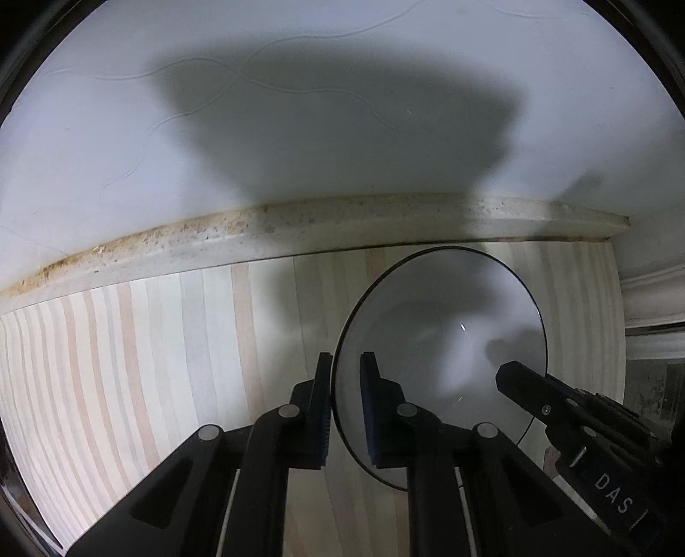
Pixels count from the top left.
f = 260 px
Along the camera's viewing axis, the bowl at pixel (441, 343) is 0.151 m out.
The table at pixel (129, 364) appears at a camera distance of 0.150 m.
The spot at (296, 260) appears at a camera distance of 0.179 m.
